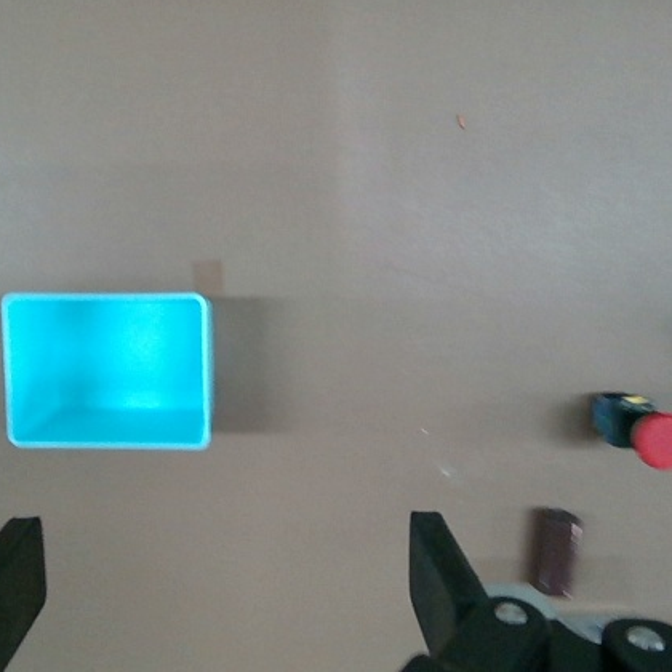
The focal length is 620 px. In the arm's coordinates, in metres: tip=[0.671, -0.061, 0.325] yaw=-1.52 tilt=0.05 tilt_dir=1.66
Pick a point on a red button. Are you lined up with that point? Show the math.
Red button: pixel (664, 439)
Spot straight below the gripper: (275, 335)
Gap right in the image: about 0.263 m
Gap up in the image: about -0.062 m
Image right, in the arm's axes = (cos(yaw), sin(yaw)) = (cos(-1.52), sin(-1.52)) = (0.051, -0.999)
Image up, in the arm's axes = (-sin(yaw), cos(yaw)) = (0.999, 0.051)
Move = gap right * image right + gap up * image up = 0.263 * (0.051, -0.999) + (-0.062) * (0.999, 0.051) = (-0.049, -0.266) m
Target = tip + move = (0.671, -0.061) + (-0.049, -0.266) = (0.622, -0.327) m
Length of the move = sqrt((-0.049)^2 + (-0.266)^2) = 0.270 m
Lined up (within 0.02 m)? 0.270 >= 0.02, so no
